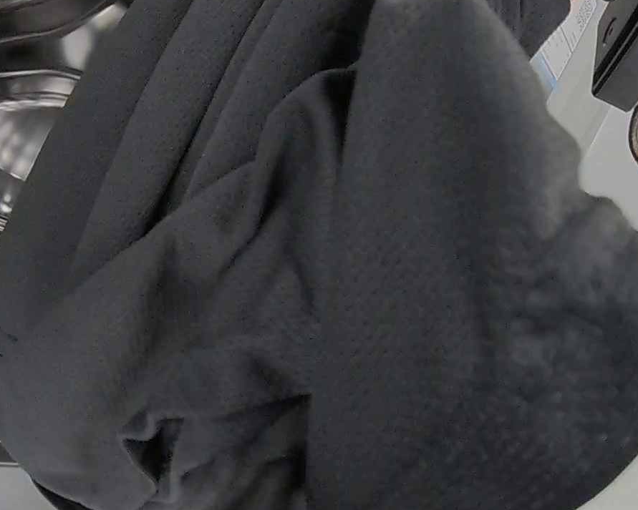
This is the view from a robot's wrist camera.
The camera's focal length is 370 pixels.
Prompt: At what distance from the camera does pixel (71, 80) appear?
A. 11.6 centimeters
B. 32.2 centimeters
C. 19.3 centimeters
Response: B

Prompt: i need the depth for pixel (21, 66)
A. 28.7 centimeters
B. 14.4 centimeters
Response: A

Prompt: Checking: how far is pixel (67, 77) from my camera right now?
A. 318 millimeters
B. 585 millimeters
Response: A

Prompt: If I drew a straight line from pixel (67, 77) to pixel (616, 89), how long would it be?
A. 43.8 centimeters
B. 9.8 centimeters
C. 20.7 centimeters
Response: A

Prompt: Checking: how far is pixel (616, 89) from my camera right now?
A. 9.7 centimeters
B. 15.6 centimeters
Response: A

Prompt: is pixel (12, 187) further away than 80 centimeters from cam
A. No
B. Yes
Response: A

